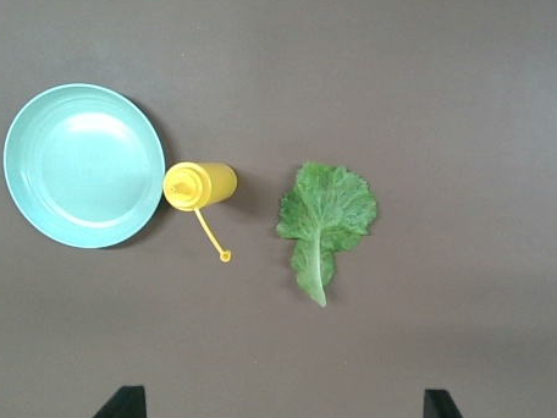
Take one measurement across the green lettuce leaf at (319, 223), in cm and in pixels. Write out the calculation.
Real span ~ 13.9 cm
Edges: (294, 268), (350, 171)
Apparent span = sqrt((350 - 294)**2 + (268 - 171)**2) = 112 px
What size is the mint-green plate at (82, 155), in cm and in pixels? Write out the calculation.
Real span ~ 19.8 cm
Edges: (84, 84), (84, 247)
Apparent span = 247 - 84 = 163 px
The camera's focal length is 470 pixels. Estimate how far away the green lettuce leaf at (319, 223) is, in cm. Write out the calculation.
Distance from the camera = focal length * real span / apparent span = 470 * 13.9 / 112 = 58.3 cm
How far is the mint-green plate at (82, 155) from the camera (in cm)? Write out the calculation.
Distance from the camera = focal length * real span / apparent span = 470 * 19.8 / 163 = 57.1 cm
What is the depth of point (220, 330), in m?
0.627
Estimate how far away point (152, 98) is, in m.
0.582
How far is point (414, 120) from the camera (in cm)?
58.0
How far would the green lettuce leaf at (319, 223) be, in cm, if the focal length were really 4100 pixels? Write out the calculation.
Distance from the camera = focal length * real span / apparent span = 4100 * 13.9 / 112 = 508.8 cm
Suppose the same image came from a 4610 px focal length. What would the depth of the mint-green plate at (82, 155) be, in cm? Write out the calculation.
Distance from the camera = focal length * real span / apparent span = 4610 * 19.8 / 163 = 560.0 cm
